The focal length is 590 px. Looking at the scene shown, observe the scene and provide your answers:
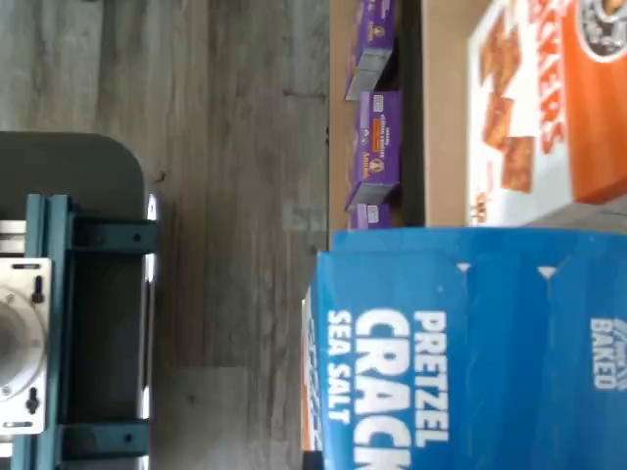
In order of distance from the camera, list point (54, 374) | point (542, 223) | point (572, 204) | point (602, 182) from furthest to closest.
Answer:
point (54, 374) → point (542, 223) → point (572, 204) → point (602, 182)

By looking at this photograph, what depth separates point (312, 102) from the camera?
113.5cm

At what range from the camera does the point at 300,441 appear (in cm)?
102.6

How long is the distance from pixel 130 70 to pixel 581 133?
40.85 inches

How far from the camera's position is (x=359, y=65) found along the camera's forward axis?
0.93 m

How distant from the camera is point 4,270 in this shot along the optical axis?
64.1 cm

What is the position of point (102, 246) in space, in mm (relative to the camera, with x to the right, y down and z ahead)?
(-260, 1, 704)

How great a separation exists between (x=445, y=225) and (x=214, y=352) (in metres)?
0.75

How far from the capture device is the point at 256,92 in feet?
3.71

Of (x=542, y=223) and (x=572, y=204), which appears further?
(x=542, y=223)

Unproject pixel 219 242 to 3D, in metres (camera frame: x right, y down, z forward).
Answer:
(-0.186, -0.006, 1.075)

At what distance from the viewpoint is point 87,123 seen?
3.580ft

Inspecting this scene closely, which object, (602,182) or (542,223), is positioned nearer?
(602,182)

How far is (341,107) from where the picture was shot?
1061 millimetres

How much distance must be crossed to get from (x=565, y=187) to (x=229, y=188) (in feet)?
2.94

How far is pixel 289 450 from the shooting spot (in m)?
1.02

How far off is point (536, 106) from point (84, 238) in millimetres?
579

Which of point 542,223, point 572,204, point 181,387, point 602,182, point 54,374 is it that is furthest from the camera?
point 181,387

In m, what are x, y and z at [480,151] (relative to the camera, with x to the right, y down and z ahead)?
(0.093, -0.055, 0.346)

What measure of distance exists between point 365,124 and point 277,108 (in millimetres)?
336

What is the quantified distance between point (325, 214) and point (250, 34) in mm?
383

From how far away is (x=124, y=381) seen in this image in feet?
2.33
